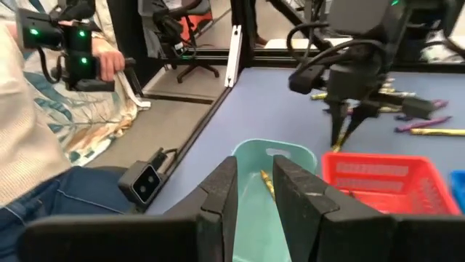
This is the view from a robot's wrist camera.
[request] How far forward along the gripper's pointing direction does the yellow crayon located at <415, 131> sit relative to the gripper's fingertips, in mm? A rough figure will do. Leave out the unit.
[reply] 240
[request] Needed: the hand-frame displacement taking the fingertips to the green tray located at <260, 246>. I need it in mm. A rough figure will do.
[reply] right by 21, down by 162, forward by 110
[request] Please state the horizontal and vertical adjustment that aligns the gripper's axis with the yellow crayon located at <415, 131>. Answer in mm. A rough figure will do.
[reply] right by 270, down by 71
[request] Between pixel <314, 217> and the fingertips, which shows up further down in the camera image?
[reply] pixel <314, 217>
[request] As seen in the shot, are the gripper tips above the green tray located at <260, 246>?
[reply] yes
